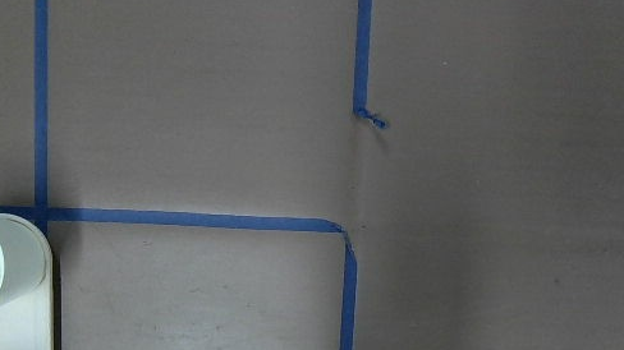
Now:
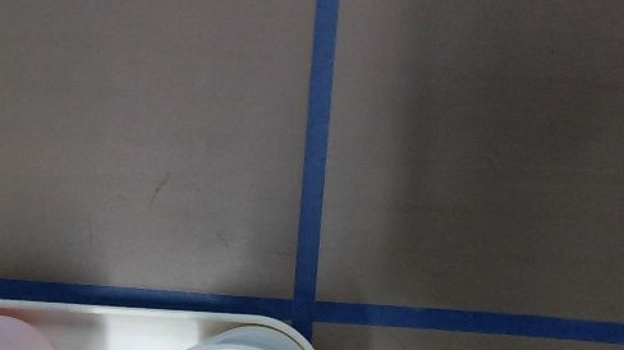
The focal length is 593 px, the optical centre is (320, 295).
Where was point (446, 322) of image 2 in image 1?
[127, 218]
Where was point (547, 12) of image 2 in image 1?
[169, 31]
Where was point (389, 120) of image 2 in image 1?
[83, 97]
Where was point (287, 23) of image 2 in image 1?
[19, 43]
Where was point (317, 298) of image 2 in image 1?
[49, 205]
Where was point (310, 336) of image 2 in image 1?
[44, 229]
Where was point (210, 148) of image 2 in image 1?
out of view
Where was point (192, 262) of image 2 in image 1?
out of view
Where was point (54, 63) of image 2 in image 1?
out of view
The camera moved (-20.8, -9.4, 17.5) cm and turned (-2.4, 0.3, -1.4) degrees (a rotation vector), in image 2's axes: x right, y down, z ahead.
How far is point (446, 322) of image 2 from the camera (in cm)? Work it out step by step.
Match in image 1: (127, 218)
Lens distortion: small
Corrected for the turn = (127, 218) rotated by (2.4, -0.3, 1.4) degrees = (125, 188)
Shift in x = 125 - 446 = -321 px
Pixels from centre = 125 - 320 = -195 px
Depth = (focal length * move right - pixels from centre * move ahead) / shift = (593 * (-20.8) - (-195) * 17.5) / (-321) = (-12334.4 - (-3412.5)) / (-321) = -8921.9 / (-321) = 27.8 cm
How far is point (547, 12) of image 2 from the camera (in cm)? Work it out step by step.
Match in image 1: (169, 31)
Lens distortion: small
Corrected for the turn = (169, 31) rotated by (2.4, -0.3, 1.4) degrees = (170, -3)
Shift in x = 170 - 547 = -377 px
Pixels from centre = 170 - 320 = -150 px
Depth = (focal length * move right - pixels from centre * move ahead) / shift = (593 * (-20.8) - (-150) * 17.5) / (-377) = (-12334.4 - (-2625)) / (-377) = -9709.4 / (-377) = 25.8 cm
